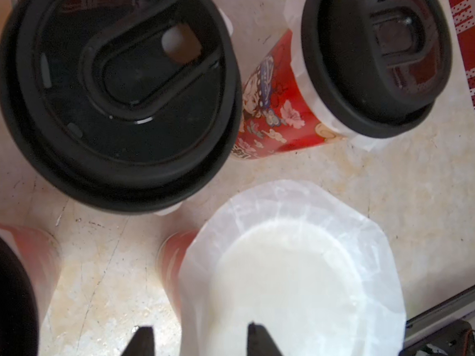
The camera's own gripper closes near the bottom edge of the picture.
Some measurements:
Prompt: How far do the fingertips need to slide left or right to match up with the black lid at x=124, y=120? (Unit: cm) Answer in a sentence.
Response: Laterally, the black lid at x=124, y=120 lies away from the gripper tips by 2.4 cm to the left.

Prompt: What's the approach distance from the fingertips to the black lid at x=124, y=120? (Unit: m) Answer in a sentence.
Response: Measured along the approach axis, the fingertips are short of the black lid at x=124, y=120 by 0.028 m.

